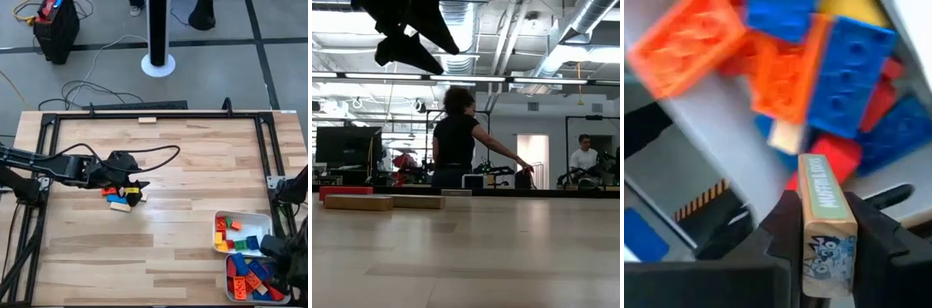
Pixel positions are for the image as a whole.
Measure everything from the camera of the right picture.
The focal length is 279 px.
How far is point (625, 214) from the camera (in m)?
1.90
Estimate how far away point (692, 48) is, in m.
0.16
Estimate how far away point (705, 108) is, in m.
0.19
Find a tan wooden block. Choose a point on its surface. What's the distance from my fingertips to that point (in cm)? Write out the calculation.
Where the fingertips would meet: at (823, 203), depth ~ 10.9 cm
Tan wooden block: at (827, 248), depth ~ 8.1 cm
Forward = object depth - fingertip depth = 8.1 - 10.9 = -2.8 cm
Right of the fingertips ~ -0.2 cm
Down from the fingertips ~ 0.8 cm
Straight-line distance = sqrt(forward**2 + right**2 + down**2) = sqrt((-2.8)**2 + (-0.2)**2 + 0.8**2) = 2.9 cm
